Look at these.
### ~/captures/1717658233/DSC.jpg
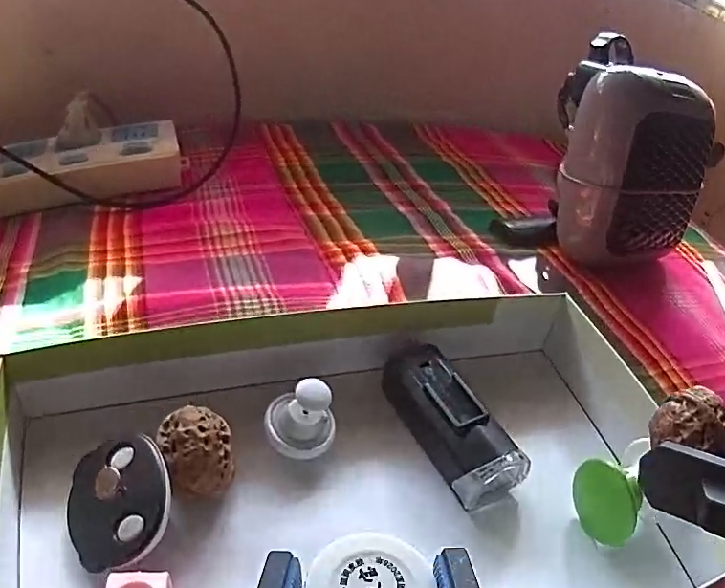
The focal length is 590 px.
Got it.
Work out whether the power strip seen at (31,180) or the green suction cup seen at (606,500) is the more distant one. the power strip
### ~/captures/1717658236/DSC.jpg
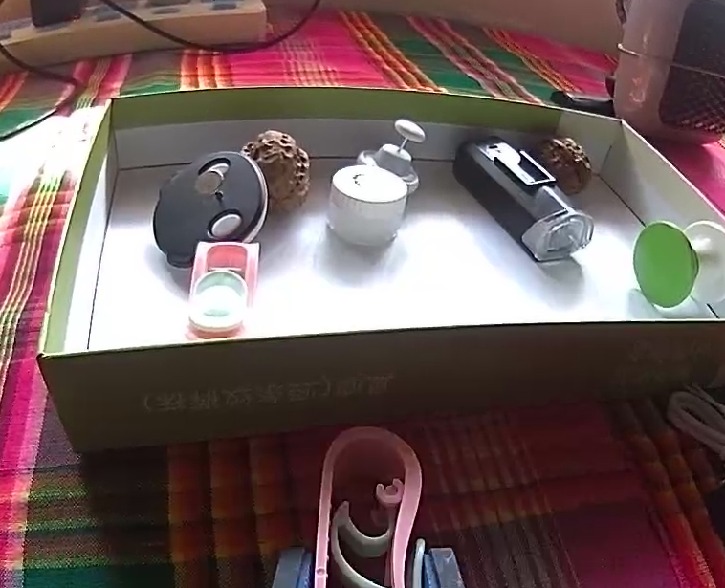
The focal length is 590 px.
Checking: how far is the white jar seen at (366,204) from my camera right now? about 20.1 cm
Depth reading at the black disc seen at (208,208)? about 18.9 cm
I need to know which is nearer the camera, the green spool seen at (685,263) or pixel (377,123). the green spool seen at (685,263)
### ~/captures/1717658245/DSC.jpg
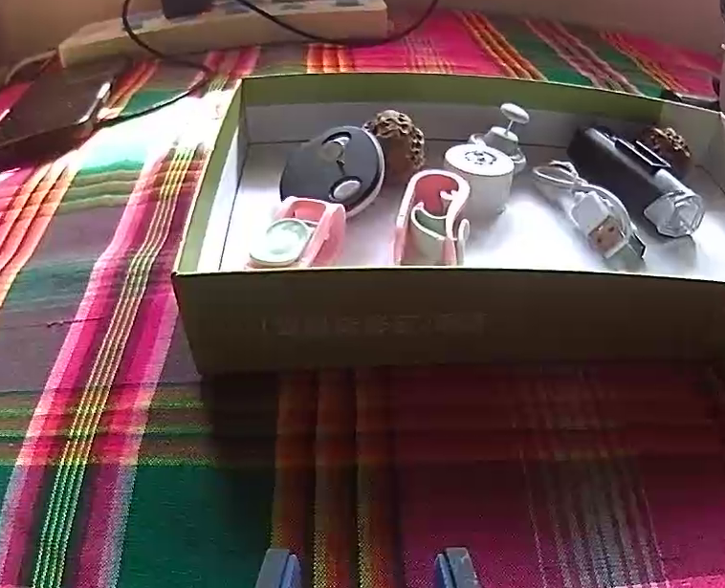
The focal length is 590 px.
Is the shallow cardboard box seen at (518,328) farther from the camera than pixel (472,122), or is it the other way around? pixel (472,122)
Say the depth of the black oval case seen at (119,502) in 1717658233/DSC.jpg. about 16.1 cm
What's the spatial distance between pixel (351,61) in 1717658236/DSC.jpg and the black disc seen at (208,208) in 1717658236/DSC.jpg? about 23.9 cm
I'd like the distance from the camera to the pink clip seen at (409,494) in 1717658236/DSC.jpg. about 11.8 cm
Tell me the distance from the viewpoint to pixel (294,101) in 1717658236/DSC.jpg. about 23.6 cm
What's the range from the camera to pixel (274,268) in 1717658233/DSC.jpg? about 31.1 cm
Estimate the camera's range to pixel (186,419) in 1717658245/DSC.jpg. about 15.2 cm
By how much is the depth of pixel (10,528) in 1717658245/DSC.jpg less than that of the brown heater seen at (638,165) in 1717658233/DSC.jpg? 19.0 cm
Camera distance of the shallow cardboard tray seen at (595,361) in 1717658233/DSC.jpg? about 24.2 cm
